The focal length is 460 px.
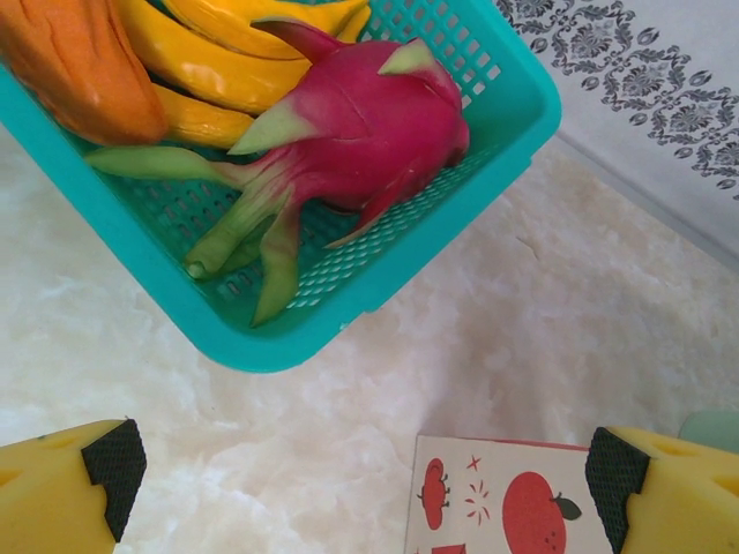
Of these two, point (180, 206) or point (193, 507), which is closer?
point (193, 507)

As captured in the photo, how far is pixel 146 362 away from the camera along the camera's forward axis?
0.824ft

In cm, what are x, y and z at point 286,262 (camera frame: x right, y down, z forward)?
(-3.9, -0.9, 23.6)

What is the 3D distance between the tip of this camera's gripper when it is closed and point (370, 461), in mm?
204

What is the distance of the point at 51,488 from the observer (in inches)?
2.73

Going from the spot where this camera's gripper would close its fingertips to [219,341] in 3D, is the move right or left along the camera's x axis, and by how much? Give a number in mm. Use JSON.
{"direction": "left", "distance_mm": 53}

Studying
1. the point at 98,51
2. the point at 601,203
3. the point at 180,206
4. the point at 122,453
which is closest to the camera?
the point at 122,453

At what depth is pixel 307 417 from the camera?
27.5cm

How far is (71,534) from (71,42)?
0.694 ft

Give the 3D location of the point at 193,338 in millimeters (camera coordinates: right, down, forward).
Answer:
(-61, 21, 165)

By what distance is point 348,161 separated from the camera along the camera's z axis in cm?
24.0

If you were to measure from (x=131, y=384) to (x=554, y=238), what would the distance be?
0.342 meters

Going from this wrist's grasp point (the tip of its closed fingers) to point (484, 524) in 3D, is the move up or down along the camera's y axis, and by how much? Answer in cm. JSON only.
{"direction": "down", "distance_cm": 8.2}

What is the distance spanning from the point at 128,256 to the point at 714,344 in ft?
1.673

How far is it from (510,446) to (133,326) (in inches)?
8.26

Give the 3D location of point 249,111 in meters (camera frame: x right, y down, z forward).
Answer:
(-0.071, -0.108, 0.288)

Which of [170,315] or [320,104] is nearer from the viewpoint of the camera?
[170,315]

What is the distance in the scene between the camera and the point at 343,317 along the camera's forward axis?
188mm

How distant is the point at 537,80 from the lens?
27.9 cm

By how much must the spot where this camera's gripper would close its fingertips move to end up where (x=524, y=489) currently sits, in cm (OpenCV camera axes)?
(7.1, 5.8, 10.4)

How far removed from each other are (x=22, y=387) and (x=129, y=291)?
0.227 feet

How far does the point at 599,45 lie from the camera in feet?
1.233

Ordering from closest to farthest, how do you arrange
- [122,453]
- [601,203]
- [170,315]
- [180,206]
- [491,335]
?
[122,453] → [170,315] → [180,206] → [491,335] → [601,203]

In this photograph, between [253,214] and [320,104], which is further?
[253,214]

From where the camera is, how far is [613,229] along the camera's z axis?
0.427m

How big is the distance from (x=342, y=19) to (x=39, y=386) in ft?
0.912

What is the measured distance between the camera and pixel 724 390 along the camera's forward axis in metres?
0.422
